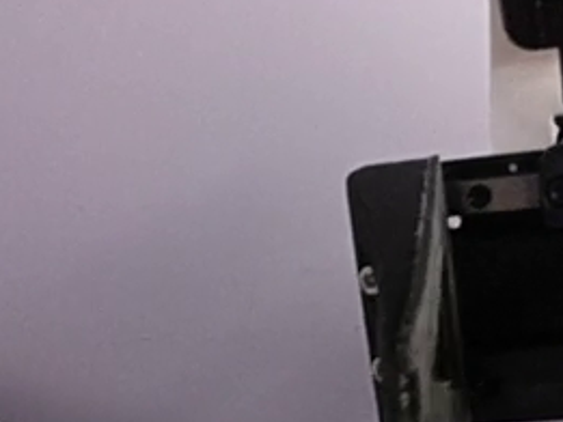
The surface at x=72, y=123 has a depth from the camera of 0.740m.
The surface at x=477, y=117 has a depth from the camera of 0.656m.
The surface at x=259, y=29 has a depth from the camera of 0.687m.
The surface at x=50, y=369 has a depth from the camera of 0.787m.
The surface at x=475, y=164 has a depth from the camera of 0.180m.
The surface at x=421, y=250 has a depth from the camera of 0.139m.
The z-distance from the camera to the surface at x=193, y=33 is 0.701m.
